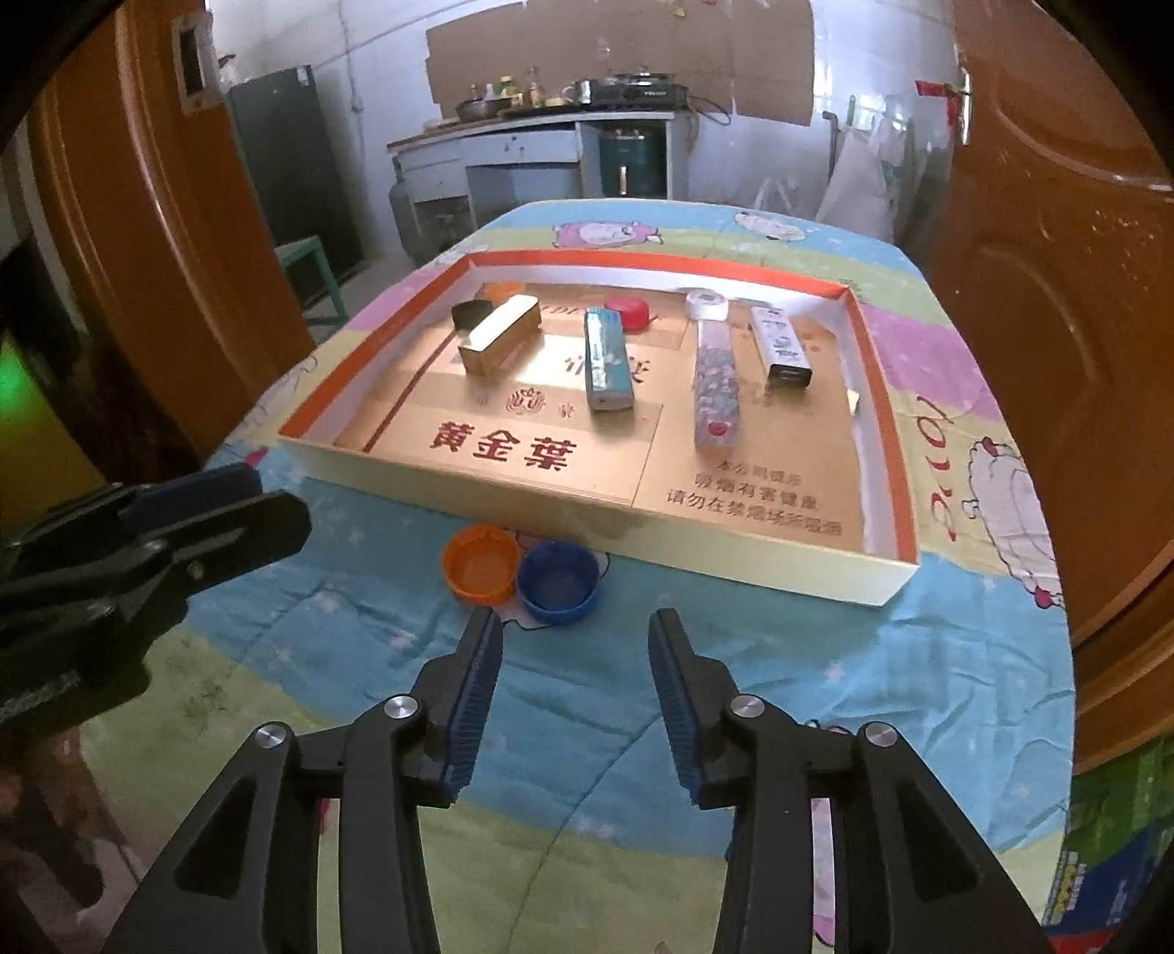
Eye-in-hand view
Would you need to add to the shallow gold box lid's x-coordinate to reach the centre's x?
no
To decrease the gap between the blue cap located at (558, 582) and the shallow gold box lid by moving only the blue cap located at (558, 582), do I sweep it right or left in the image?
right
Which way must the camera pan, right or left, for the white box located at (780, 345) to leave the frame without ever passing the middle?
left
